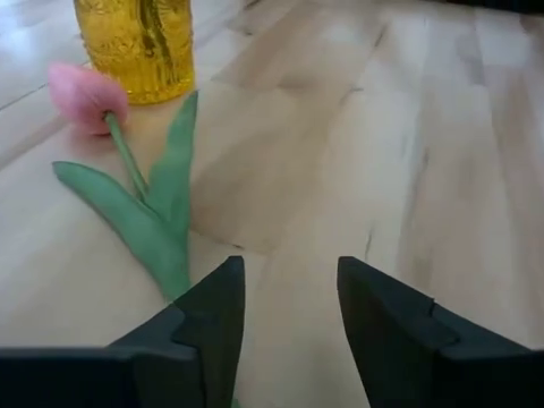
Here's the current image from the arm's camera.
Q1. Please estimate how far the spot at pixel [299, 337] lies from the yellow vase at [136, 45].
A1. 0.17 m.

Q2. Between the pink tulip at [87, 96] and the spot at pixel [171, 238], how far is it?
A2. 0.09 m.

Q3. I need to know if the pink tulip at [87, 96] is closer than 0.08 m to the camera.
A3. No.

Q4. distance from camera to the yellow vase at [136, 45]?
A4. 0.19 m.

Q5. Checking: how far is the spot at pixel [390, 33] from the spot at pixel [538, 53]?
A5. 0.13 m.

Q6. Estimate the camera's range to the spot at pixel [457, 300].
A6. 0.14 m.

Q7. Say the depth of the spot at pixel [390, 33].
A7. 0.35 m.

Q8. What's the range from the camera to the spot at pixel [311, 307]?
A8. 0.13 m.

